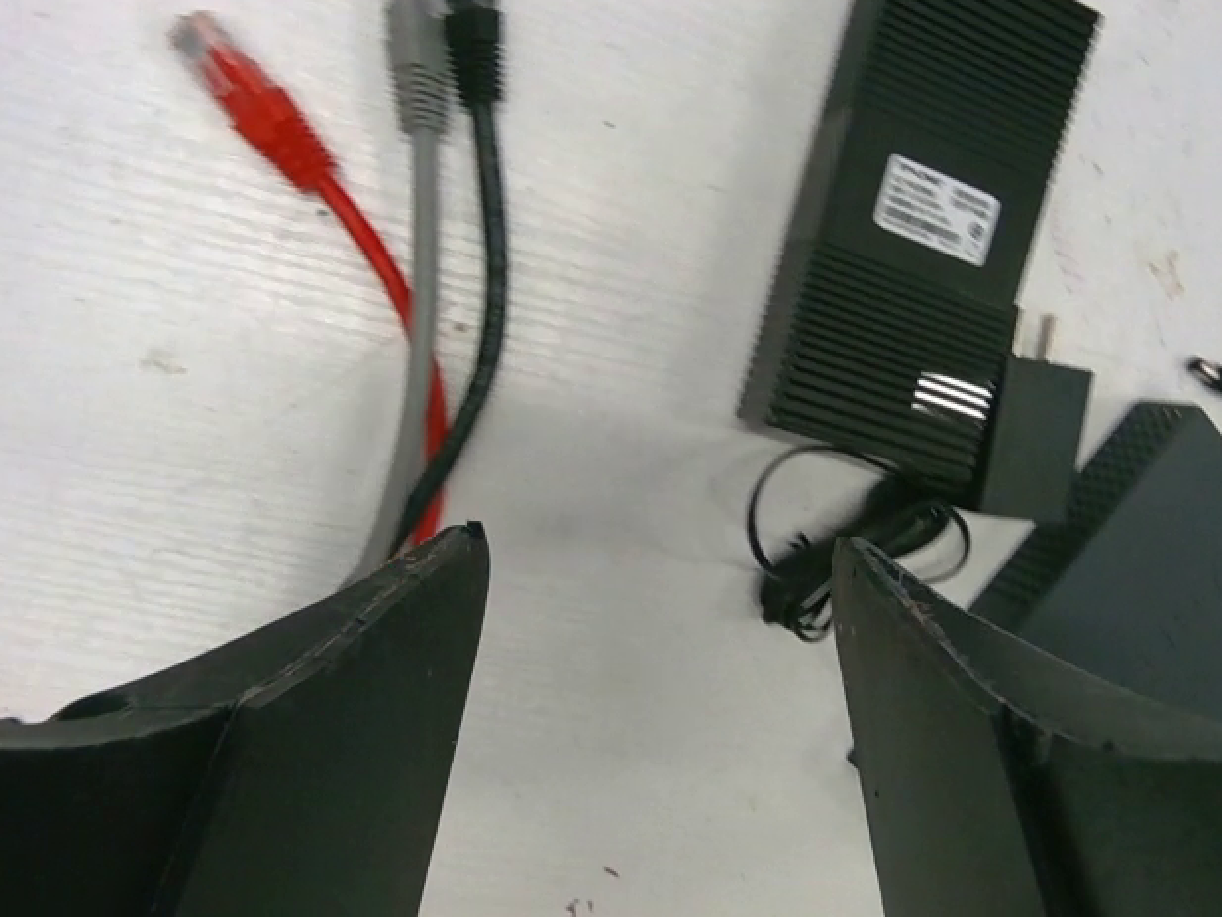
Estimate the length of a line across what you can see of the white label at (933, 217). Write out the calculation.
Real size: about 2.0 cm
Opposite edges: (922, 245), (949, 179)
Size in the image = sqrt((949 - 922)^2 + (245 - 179)^2) = 71 px
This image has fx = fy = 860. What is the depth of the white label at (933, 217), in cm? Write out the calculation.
Distance from the camera = focal length * real size / size in the image = 860 * 2.0 / 71 = 24.2 cm
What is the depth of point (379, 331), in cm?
22.3
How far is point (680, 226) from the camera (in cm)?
24.3
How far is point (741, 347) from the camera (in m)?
0.252
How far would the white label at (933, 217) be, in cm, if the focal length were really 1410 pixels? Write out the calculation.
Distance from the camera = focal length * real size / size in the image = 1410 * 2.0 / 71 = 39.7 cm
